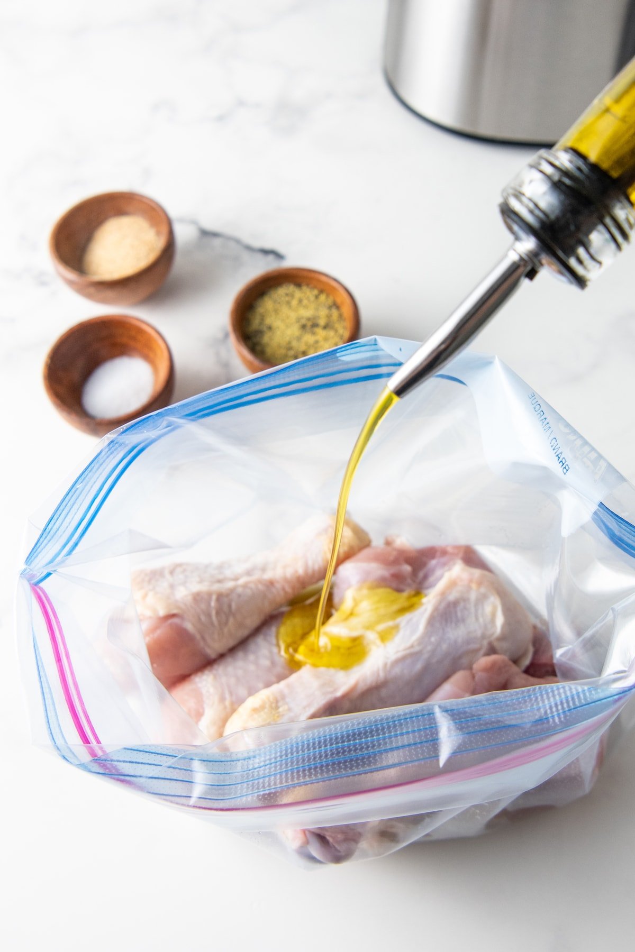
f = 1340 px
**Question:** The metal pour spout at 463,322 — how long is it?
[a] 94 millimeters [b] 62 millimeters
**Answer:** [b] 62 millimeters

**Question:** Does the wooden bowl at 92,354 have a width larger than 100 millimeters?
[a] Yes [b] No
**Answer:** [b] No

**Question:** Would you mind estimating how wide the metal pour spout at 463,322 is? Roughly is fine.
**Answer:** 11 millimeters

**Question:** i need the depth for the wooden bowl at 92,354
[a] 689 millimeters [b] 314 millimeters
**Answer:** [a] 689 millimeters

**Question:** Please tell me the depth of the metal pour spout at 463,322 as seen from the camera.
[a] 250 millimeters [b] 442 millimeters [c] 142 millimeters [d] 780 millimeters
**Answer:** [b] 442 millimeters

